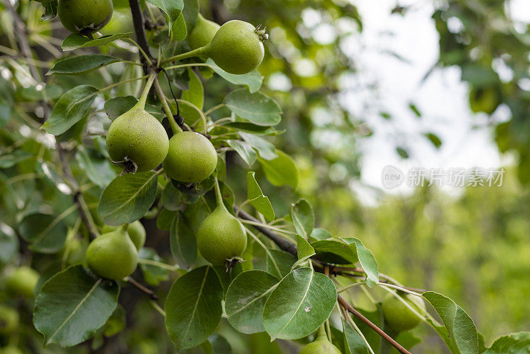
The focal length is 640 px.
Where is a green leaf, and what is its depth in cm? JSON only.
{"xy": [73, 306], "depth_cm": 42.2}
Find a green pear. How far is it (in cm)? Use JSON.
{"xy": [220, 235], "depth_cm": 38.6}
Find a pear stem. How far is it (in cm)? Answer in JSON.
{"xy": [167, 109], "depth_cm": 38.9}
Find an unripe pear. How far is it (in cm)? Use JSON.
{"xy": [137, 138], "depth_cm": 34.5}
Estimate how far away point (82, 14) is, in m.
0.38
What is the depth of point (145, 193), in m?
0.42
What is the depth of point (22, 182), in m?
0.60
